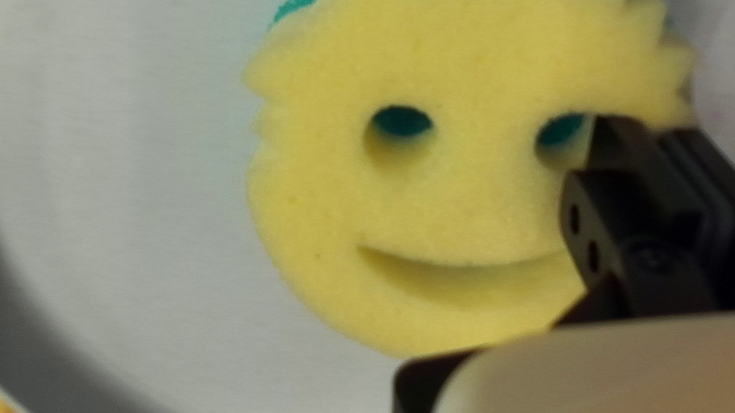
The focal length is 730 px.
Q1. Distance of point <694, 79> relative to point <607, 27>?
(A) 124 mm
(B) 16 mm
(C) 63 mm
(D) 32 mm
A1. (C) 63 mm

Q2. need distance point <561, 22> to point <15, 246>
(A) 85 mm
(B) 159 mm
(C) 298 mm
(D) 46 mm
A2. (B) 159 mm

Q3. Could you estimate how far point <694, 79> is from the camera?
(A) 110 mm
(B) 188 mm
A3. (B) 188 mm

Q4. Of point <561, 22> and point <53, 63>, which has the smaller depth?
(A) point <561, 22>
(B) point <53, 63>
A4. (A) point <561, 22>

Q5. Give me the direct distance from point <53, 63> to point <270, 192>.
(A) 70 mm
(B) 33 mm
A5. (A) 70 mm

